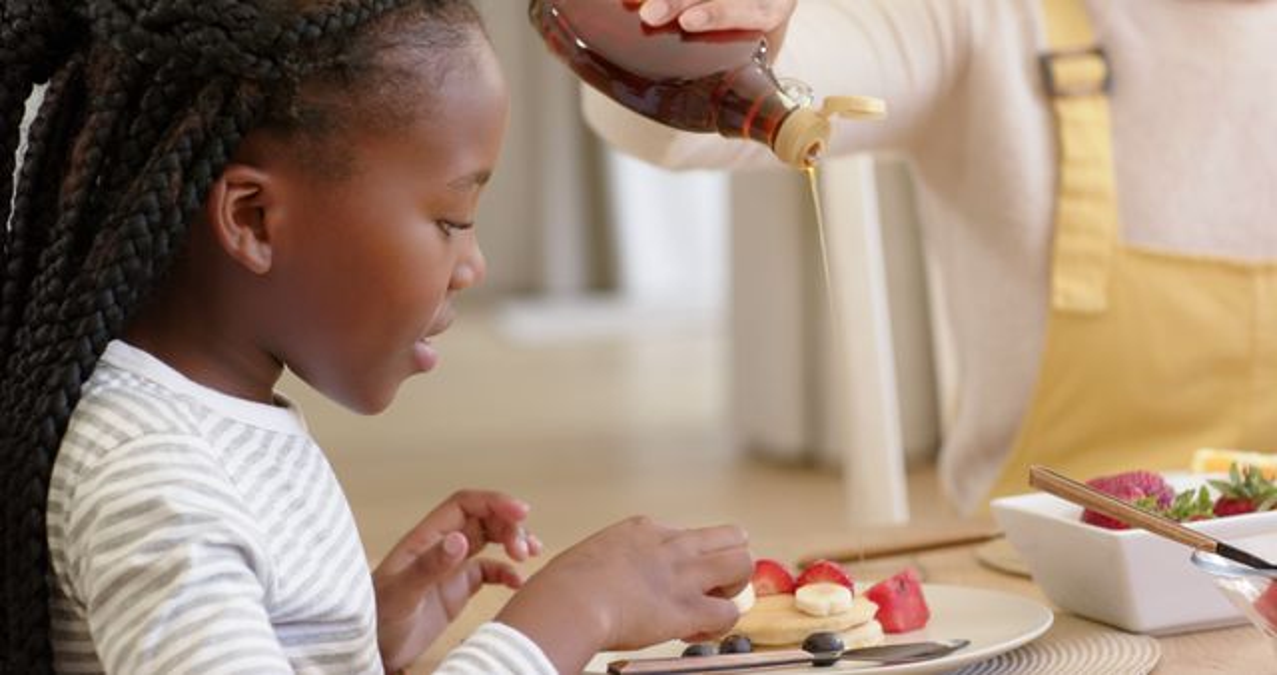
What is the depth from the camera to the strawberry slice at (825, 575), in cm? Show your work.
Opposite edges: (796, 580), (854, 584)
Real size across the view ≈ 3.2 cm
Size in pixels = √((854 - 796)² + (584 - 580)²) = 58 px
Focal length ≈ 3570 px
Distance from the camera = focal length · real size / size in pixels = 3570 · 3.2 / 58 = 197.0 cm
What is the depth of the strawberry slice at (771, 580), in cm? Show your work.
Opposite edges: (751, 578), (796, 578)
Real size across the view ≈ 2.4 cm
Size in pixels = 796 - 751 = 45 px
Distance from the camera = focal length · real size / size in pixels = 3570 · 2.4 / 45 = 190.4 cm
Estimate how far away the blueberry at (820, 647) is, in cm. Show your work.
Opposite edges: (801, 647), (845, 647)
Real size across the view ≈ 2.3 cm
Size in pixels = 845 - 801 = 44 px
Distance from the camera = focal length · real size / size in pixels = 3570 · 2.3 / 44 = 186.6 cm
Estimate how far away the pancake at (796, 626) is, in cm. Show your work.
Opposite edges: (738, 621), (875, 620)
Real size across the view ≈ 7.2 cm
Size in pixels = √((875 - 738)² + (621 - 620)²) = 137 px
Distance from the camera = focal length · real size / size in pixels = 3570 · 7.2 / 137 = 187.6 cm
